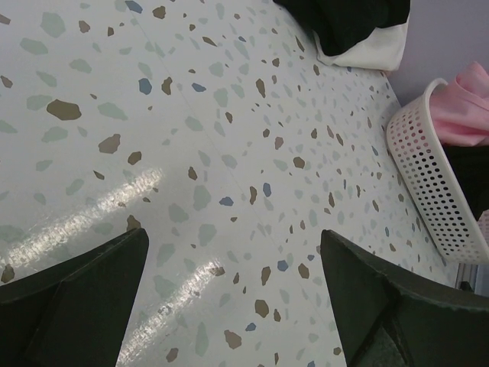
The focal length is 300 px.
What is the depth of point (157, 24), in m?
0.287
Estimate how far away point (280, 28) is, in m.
0.421
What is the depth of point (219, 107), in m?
0.310
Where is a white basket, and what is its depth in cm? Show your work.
Position in the image: (415, 145)
Edge pixels: (412, 101), (466, 262)
Span in pixels = √((466 − 412)² + (262 − 101)²) = 170 px
Actual span ≈ 30.8 cm
Distance = focal length × actual span / span in pixels = 300 × 30.8 / 170 = 54.4 cm
